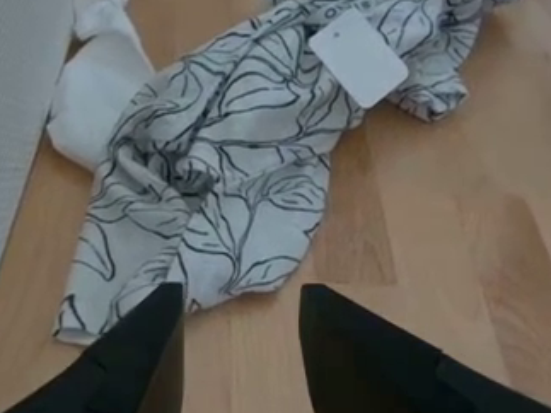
- depth reading for the spot at (5, 284): 0.26 meters
- the spot at (435, 219) depth (from camera): 0.33 meters
- the spot at (451, 400) / the spot at (435, 219) distance: 0.27 meters
- distance camera to the spot at (338, 386): 0.09 meters
- measured depth of the spot at (451, 400): 0.07 meters
